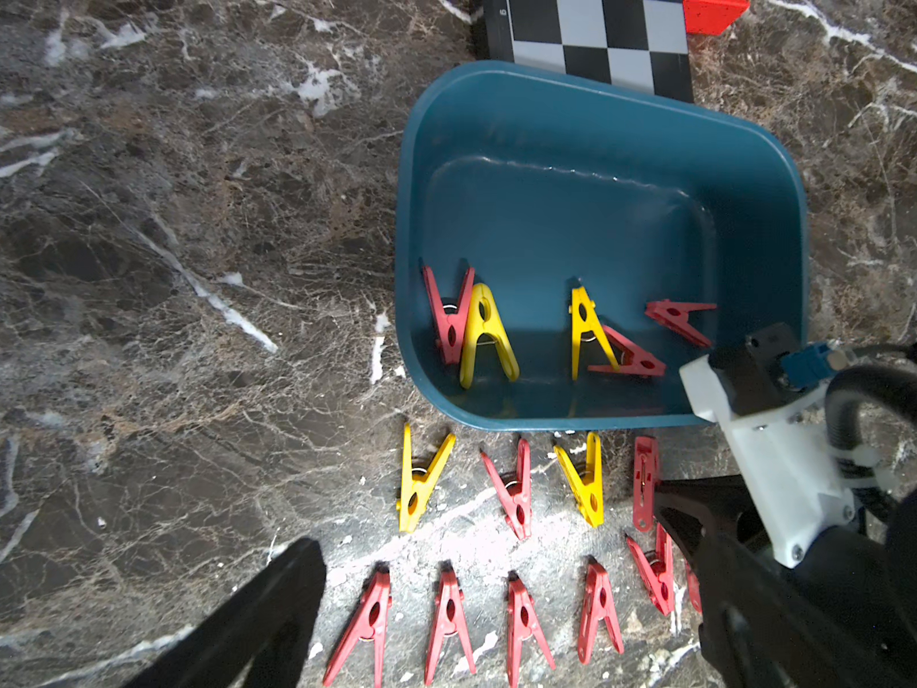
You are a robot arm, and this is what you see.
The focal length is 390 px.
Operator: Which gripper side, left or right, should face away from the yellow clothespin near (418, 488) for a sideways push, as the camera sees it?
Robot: Right
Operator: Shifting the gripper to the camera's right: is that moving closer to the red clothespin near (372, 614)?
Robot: No
